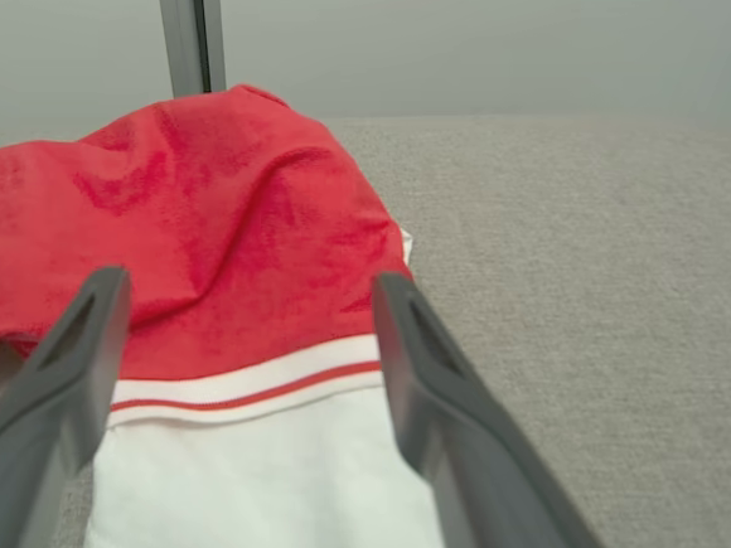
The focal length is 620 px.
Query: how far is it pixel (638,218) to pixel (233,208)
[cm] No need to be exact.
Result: roughly 21 centimeters
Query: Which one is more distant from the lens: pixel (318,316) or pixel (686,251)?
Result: pixel (686,251)
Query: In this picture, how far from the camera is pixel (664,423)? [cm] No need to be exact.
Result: roughly 24 centimeters
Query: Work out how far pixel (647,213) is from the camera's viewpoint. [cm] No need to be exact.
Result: roughly 34 centimeters
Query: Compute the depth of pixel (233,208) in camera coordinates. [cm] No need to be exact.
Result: roughly 23 centimeters
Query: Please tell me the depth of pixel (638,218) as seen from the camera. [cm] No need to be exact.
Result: roughly 34 centimeters
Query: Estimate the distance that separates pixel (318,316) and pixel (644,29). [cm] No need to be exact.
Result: roughly 62 centimeters
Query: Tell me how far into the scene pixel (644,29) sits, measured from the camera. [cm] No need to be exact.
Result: roughly 68 centimeters
